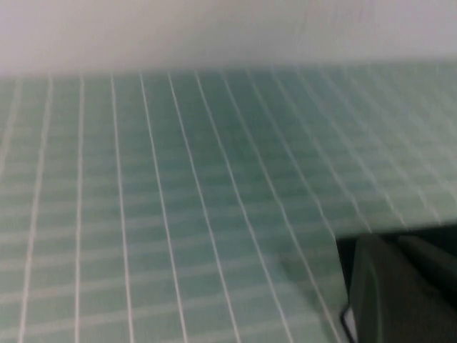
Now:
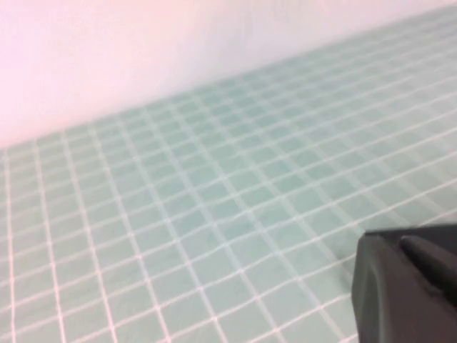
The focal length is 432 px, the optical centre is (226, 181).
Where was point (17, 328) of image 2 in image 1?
out of view
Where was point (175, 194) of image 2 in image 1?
[178, 175]
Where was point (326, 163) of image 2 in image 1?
[336, 189]
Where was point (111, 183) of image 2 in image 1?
[117, 142]
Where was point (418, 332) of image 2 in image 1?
on the gripper
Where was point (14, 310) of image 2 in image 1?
out of view
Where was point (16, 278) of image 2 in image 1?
out of view
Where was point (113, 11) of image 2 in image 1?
out of view
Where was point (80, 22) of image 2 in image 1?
out of view
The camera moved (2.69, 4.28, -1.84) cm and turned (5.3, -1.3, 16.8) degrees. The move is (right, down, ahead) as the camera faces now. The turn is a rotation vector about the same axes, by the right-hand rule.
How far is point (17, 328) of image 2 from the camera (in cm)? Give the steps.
Match in image 1: out of view, so can't triangulate
Depth by eye ≈ 45.4 cm
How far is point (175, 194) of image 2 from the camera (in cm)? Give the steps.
Match in image 1: (178, 175)
Lens distortion: small
With the camera's turn undone = (178, 175) rotated by (-5.3, 1.3, -16.8) degrees = (194, 227)
Parallax in y = 227 − 194 = 33 px
Pixels from centre = 227 − 181 = 46 px
Depth = (focal length × move down − pixels from centre × move ahead) / parallax = (432 × 4.28 − 46 × (-1.84)) / 33 = (1848.96 − (-84.64)) / 33 = 1933.6 / 33 = 58.6 cm
